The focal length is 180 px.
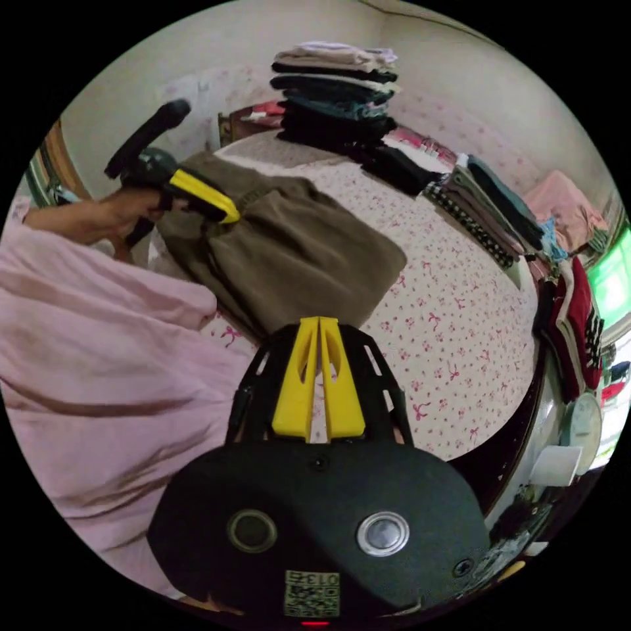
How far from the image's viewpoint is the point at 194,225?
11.63 inches

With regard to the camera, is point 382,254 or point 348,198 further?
point 348,198

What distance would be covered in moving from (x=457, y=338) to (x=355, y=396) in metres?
0.341

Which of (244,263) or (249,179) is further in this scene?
(249,179)

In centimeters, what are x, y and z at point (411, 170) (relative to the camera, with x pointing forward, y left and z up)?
(40.7, -29.1, 45.8)

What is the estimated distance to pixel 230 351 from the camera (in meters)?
0.241

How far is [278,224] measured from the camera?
30.3 centimetres

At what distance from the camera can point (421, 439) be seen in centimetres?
22.7

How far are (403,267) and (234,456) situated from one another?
347mm

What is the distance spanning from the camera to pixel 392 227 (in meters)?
0.376

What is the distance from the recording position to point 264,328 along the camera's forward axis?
0.244 m

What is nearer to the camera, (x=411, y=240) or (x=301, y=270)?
(x=301, y=270)

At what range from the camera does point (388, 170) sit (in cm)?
42.9

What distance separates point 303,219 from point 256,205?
4.20 inches

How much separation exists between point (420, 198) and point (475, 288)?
331mm

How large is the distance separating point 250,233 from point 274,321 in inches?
7.13

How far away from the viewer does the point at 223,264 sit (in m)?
0.268

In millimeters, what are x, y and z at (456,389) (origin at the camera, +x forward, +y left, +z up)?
(258, -249, -123)

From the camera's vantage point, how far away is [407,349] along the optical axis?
277mm

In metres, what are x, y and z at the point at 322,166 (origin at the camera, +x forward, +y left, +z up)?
(0.456, -0.017, 0.478)

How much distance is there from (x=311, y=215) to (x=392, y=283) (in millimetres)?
205

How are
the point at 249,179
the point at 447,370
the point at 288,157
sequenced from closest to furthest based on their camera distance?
the point at 447,370 → the point at 249,179 → the point at 288,157

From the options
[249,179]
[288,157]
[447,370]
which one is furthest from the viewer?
[288,157]
